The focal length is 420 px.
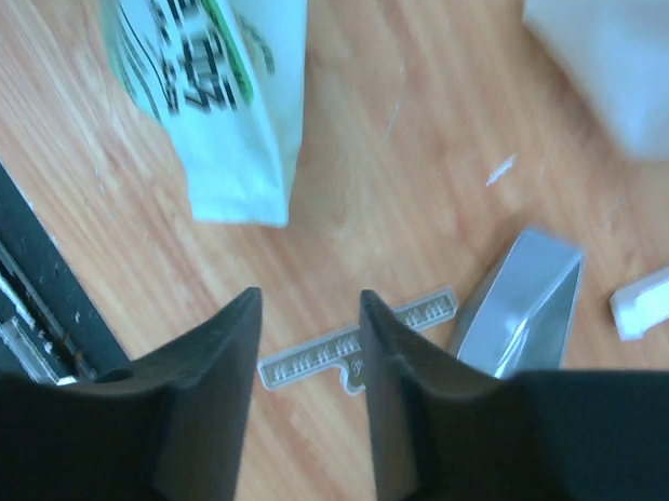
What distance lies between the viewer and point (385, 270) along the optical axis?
0.30 meters

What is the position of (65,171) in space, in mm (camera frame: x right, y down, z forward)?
(-169, -50, 259)

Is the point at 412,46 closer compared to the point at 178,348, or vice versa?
the point at 178,348

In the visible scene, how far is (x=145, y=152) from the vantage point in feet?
0.87

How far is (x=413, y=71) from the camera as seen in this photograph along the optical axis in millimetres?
286

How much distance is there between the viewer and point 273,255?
29.0cm

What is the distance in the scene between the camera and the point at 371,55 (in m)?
0.28

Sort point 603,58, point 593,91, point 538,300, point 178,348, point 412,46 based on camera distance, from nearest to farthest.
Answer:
point 178,348, point 603,58, point 593,91, point 412,46, point 538,300

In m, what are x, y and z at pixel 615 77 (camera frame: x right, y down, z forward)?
(0.154, -0.095, 0.229)

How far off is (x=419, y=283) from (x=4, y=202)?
0.955 ft

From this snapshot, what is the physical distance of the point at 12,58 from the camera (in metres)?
0.24

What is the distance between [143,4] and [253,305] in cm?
12.7

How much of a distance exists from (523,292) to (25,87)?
14.02 inches

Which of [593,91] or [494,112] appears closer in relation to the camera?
[593,91]

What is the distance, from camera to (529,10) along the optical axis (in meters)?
0.24

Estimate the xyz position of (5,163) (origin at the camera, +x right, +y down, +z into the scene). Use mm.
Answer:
(-203, -54, 252)

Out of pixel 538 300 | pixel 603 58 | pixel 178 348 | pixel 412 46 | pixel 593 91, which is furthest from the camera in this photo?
pixel 538 300

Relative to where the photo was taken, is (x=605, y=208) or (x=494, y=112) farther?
(x=605, y=208)

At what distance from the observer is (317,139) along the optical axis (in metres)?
0.28

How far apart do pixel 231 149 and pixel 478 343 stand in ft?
0.80

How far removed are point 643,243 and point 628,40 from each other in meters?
0.19

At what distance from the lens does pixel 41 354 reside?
0.28 m

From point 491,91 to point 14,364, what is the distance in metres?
0.38
